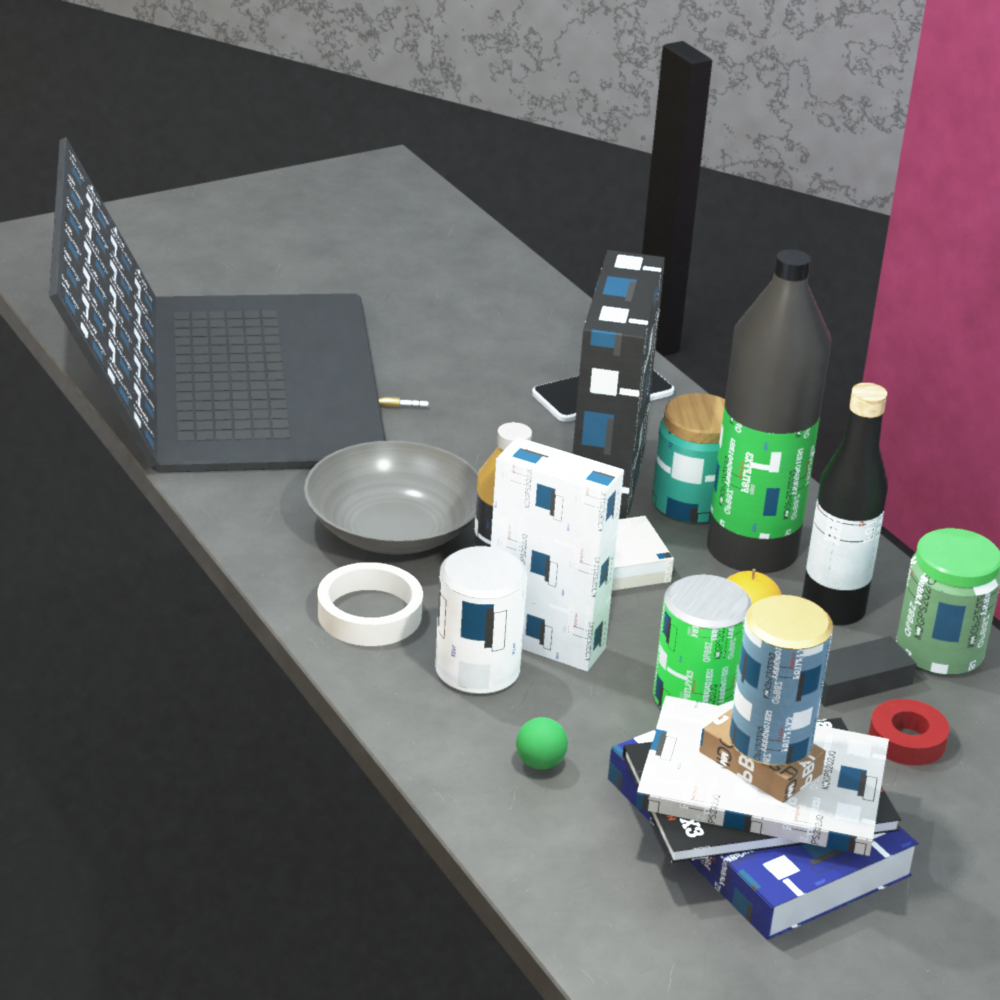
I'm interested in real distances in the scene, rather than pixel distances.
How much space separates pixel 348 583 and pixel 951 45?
160.7 cm

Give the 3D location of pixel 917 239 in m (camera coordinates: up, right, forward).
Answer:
(0.396, 0.635, 3.406)

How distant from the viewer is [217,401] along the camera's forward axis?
2.29 m

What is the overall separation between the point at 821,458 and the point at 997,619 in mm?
497

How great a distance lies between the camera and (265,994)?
2.73 meters

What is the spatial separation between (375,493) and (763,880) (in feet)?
2.09

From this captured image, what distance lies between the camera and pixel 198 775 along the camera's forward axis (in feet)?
10.04

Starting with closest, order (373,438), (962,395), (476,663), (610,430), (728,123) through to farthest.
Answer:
(476,663) < (610,430) < (373,438) < (962,395) < (728,123)

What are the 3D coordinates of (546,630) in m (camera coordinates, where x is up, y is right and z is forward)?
(-0.115, 0.041, 1.967)

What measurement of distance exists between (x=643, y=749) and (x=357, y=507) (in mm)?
469

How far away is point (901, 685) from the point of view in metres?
1.97

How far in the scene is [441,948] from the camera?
2813mm

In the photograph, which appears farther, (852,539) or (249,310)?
(249,310)

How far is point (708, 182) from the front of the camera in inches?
185.91

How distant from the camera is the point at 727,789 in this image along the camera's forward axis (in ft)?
5.75

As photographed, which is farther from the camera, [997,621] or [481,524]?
[997,621]

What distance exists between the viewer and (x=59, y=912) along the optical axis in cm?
282.9
